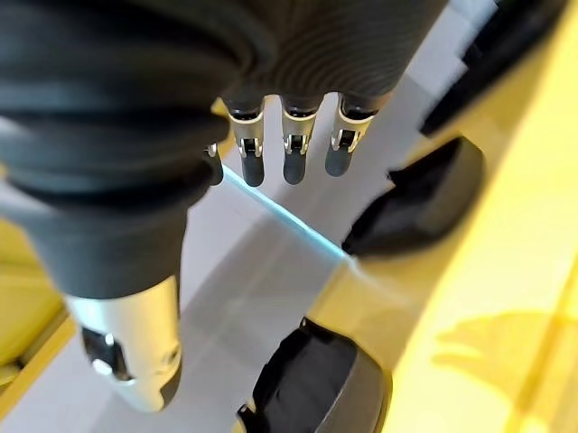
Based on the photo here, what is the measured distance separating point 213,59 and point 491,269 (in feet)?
0.76

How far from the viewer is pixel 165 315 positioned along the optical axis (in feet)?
0.27

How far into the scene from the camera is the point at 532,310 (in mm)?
160

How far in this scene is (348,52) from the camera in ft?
0.27

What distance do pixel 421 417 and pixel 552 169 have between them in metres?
0.20

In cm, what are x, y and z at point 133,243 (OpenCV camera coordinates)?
(-3.0, 0.3, 6.0)

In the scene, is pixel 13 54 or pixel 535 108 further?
pixel 535 108

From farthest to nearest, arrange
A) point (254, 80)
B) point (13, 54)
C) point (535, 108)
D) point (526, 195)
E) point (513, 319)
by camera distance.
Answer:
point (535, 108) → point (526, 195) → point (513, 319) → point (254, 80) → point (13, 54)

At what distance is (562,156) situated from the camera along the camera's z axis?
210 millimetres

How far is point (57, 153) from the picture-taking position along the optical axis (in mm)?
46

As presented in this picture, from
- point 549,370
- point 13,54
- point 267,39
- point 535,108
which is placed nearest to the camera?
point 13,54

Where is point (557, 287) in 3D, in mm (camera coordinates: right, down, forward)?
(155, 31, 155)

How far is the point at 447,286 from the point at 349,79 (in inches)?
7.94

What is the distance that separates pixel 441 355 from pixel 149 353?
0.625ft

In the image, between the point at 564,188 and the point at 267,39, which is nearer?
the point at 267,39

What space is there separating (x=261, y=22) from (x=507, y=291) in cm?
21.0

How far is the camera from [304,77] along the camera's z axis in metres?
0.09

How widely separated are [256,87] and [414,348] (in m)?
0.22

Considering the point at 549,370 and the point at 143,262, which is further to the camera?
the point at 549,370

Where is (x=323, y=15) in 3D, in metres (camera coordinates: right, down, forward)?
(0.012, -0.052, 0.069)

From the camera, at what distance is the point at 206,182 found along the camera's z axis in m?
0.07

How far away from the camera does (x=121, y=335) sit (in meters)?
0.08

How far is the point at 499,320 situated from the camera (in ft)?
0.57
